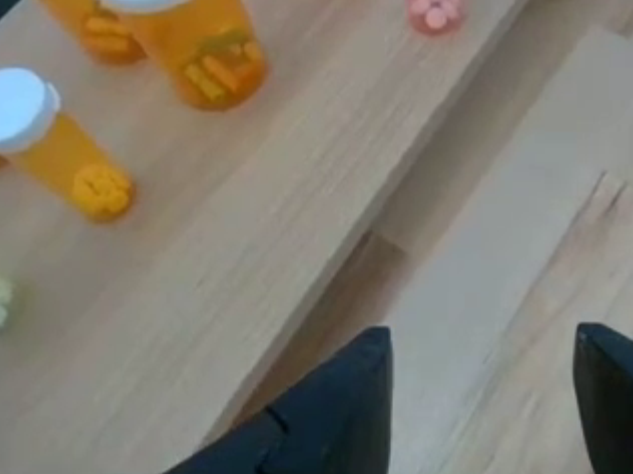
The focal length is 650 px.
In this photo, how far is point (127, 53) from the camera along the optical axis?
28.6 cm

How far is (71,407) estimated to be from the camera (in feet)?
0.778

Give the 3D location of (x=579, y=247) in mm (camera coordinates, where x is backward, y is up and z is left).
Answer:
(-264, -4, -113)

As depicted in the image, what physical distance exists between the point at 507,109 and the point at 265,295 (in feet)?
0.485

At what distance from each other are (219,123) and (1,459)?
14.2 cm

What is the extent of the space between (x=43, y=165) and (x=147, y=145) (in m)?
0.054

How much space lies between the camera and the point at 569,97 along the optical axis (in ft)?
0.960

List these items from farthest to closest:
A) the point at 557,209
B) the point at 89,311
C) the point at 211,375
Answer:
1. the point at 557,209
2. the point at 89,311
3. the point at 211,375

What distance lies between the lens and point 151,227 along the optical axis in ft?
0.849

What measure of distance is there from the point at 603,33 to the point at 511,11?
69 mm

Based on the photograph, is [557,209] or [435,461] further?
[557,209]

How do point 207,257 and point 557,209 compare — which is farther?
point 557,209

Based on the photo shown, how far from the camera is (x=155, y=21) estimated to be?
0.223 m

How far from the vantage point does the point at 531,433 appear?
240 millimetres

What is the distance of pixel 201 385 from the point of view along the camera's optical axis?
0.230m

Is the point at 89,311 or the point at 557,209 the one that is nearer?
the point at 89,311

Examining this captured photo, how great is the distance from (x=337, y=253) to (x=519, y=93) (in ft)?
0.428

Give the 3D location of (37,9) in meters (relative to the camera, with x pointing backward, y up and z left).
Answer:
(-0.318, 0.104, 0.125)

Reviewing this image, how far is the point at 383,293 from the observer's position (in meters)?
0.276

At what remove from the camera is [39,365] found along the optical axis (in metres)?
0.246

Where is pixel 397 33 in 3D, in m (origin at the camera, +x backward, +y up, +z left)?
(-0.270, 0.086, -0.034)

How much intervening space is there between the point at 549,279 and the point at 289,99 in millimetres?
131

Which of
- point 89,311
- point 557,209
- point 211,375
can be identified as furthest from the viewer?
point 557,209
